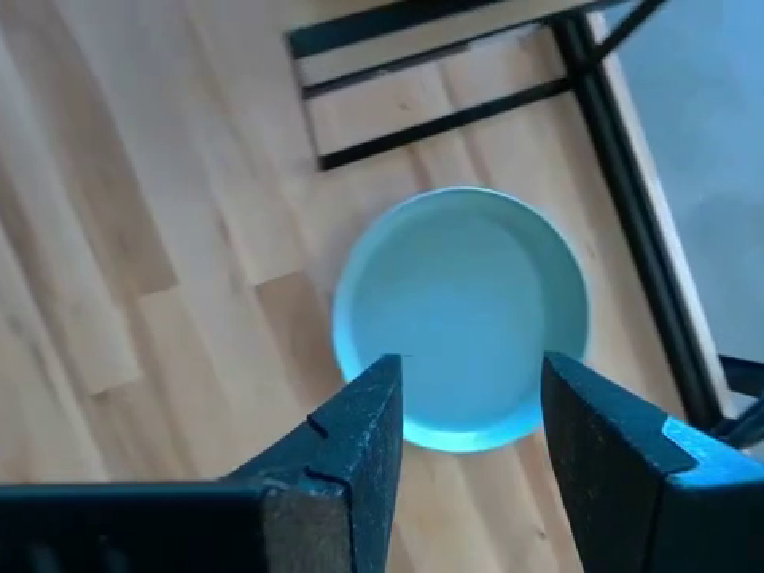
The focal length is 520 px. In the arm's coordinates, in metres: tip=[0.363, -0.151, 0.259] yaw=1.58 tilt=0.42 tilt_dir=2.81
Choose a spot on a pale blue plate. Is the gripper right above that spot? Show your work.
Pale blue plate: pixel (460, 293)
Spot straight below the gripper: (386, 327)
Gap right in the picture: about 0.055 m
Gap up in the picture: about 0.024 m
Picture right, in the arm's axes = (cos(yaw), sin(yaw)) = (cos(1.58), sin(1.58)) = (-0.009, 1.000)
Picture up, in the arm's axes = (-sin(yaw), cos(yaw)) = (-1.000, -0.009)
Move = gap right * picture right + gap up * picture up = 0.055 * (-0.009, 1.000) + 0.024 * (-1.000, -0.009) = (-0.024, 0.055) m
Target = tip + move = (0.363, -0.151) + (-0.024, 0.055) = (0.339, -0.096) m
Distance to move = sqrt((-0.024)^2 + 0.055^2) = 0.060 m
Lined up (within 0.02 m)? 0.060 >= 0.02, so no
